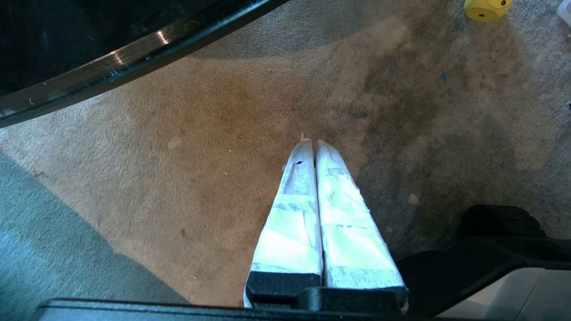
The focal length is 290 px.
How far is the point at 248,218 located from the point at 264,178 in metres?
0.085

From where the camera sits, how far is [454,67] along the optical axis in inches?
19.38

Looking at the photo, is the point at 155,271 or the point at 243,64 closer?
the point at 243,64

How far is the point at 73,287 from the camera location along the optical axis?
0.585 m

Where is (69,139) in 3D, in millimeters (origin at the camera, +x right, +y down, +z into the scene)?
(-404, -48, 535)

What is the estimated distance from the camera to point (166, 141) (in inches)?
20.82

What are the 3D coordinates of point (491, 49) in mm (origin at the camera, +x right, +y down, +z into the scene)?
(348, -197, 485)

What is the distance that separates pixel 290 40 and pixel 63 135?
0.453 meters

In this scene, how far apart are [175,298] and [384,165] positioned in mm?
489

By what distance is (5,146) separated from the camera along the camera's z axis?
541 mm

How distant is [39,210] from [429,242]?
756 millimetres

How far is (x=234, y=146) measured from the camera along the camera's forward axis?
0.527 metres

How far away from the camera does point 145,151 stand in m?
0.533

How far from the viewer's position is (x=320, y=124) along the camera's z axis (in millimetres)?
516

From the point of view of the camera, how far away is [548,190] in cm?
52.2

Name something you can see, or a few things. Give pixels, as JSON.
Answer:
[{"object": "yellow die", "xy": [487, 7]}]

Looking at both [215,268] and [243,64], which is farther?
[215,268]

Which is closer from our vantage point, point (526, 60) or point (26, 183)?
point (526, 60)
